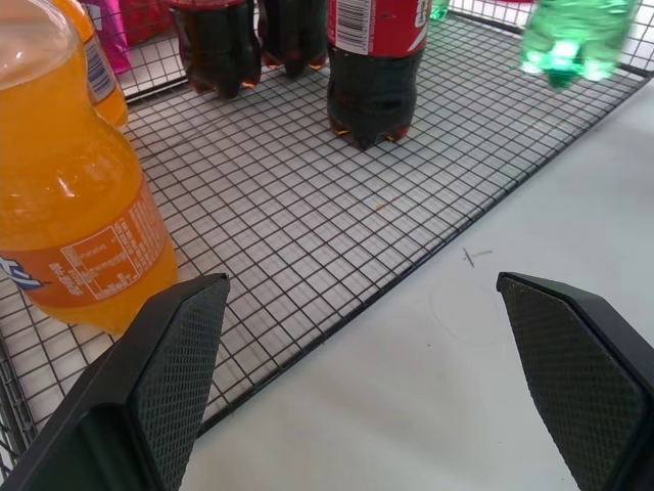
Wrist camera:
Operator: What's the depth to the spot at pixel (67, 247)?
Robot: Around 14.8 cm
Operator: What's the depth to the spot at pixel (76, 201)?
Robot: Around 14.2 cm
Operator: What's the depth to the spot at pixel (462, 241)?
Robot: Around 22.9 cm
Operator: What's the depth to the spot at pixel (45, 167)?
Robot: Around 13.2 cm
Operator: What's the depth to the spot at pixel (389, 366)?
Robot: Around 18.1 cm
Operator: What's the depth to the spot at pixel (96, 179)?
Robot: Around 14.5 cm
